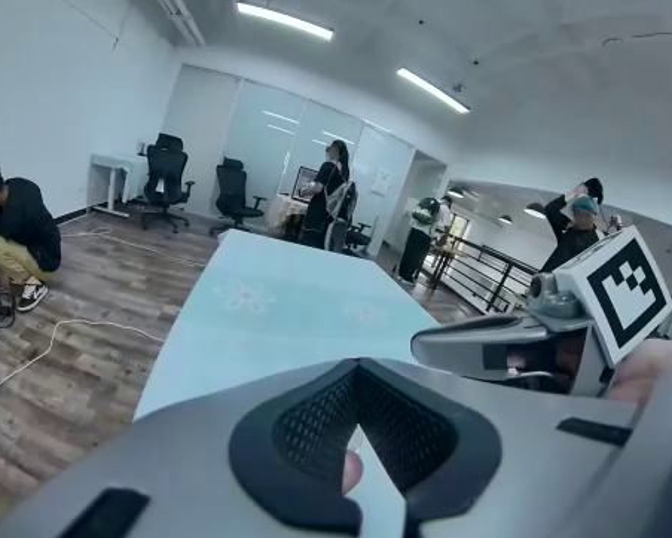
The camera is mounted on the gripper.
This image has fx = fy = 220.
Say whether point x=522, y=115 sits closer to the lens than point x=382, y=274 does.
No
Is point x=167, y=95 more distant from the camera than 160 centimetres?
Yes
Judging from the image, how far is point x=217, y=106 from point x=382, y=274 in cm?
346
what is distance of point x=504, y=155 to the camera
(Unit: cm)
293
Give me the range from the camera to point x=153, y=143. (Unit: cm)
253
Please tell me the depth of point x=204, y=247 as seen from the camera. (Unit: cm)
235
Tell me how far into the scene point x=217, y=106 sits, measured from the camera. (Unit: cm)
262
